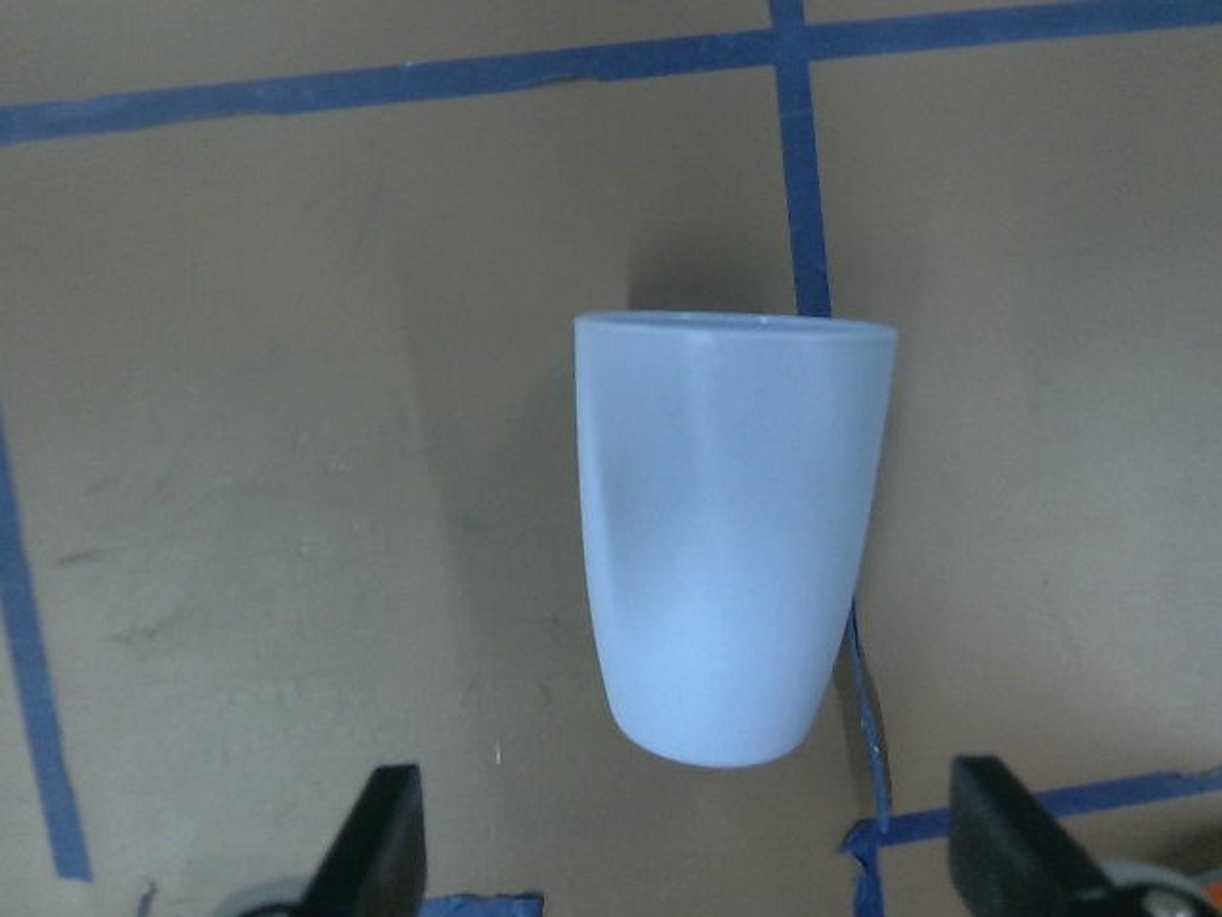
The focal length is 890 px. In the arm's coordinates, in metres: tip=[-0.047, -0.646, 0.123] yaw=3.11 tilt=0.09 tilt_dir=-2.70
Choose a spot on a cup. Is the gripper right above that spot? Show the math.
Cup: at (732, 428)
Going straight down, the gripper lands at: (649, 692)
Offset right in the image ≈ 0.017 m
Offset up in the image ≈ 0.063 m
Image right, in the arm's axes = (cos(yaw), sin(yaw)) = (cos(3.11), sin(3.11)) = (-1.000, 0.032)
Image up, in the arm's axes = (-sin(yaw), cos(yaw)) = (-0.032, -1.000)
Move = offset right × image right + offset up × image up = 0.017 × (-1.000, 0.032) + 0.063 × (-0.032, -1.000) = (-0.019, -0.062) m
New position = tip + move = (-0.047, -0.646) + (-0.019, -0.062) = (-0.066, -0.708) m
Distance to move = √((-0.019)² + (-0.062)²) = 0.065 m
Lined up (within 0.02 m)? 0.065 ≥ 0.02, so no
